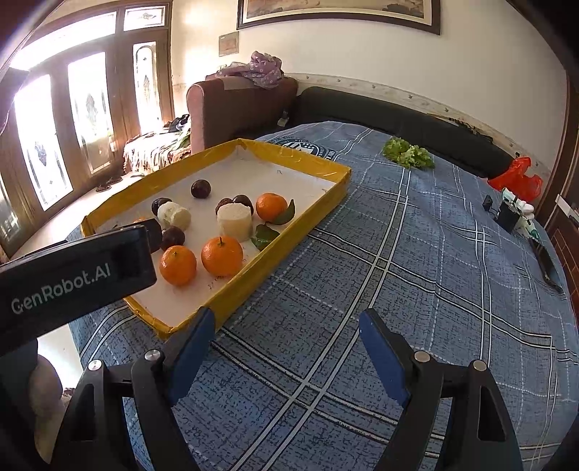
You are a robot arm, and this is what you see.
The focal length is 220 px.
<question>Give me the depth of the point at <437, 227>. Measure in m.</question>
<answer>Depth: 0.271 m.</answer>
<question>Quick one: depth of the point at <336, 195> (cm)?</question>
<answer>It's about 27.4 cm away.</answer>
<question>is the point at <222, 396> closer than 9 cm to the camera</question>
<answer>No.</answer>
